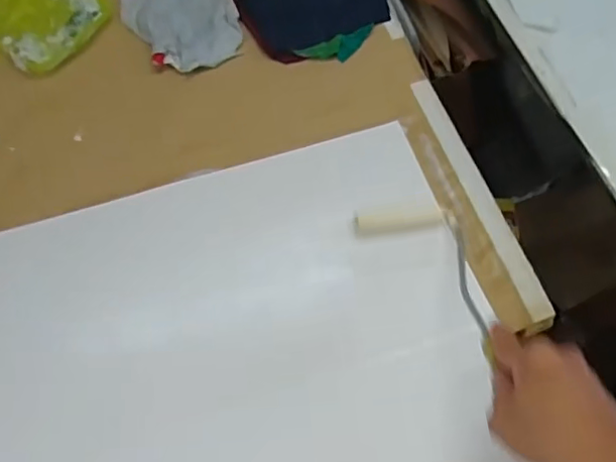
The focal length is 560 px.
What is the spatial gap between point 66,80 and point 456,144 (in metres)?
0.451

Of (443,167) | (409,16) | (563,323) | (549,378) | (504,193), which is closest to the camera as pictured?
(549,378)

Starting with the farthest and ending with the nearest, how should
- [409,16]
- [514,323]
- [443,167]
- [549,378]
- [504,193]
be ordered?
[504,193] > [409,16] > [443,167] > [514,323] > [549,378]

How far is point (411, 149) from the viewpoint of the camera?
0.651 m

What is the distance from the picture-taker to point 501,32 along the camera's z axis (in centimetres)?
68.9

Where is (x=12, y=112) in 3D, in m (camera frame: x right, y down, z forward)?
(-0.325, -0.130, 0.614)

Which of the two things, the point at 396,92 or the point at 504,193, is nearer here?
the point at 396,92

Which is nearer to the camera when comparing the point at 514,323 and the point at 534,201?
the point at 514,323

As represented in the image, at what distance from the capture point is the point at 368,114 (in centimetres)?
67.9

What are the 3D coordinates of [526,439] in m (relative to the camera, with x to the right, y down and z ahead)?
(0.147, 0.140, 0.381)

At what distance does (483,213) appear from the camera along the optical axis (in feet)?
2.047

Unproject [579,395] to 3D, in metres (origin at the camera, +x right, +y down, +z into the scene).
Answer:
(0.175, 0.106, 0.366)

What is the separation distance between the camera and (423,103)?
0.673m

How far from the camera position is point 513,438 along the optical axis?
1.270 feet

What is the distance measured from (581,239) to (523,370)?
72.8 centimetres

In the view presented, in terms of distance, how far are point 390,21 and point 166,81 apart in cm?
28.8

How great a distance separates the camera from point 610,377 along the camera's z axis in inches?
47.19

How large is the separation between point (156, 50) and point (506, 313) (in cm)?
48.0

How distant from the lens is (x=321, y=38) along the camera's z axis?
0.693 metres

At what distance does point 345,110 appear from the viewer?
0.681 metres

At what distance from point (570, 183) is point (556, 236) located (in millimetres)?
102

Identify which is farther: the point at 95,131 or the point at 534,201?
the point at 534,201

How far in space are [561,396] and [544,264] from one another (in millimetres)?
771
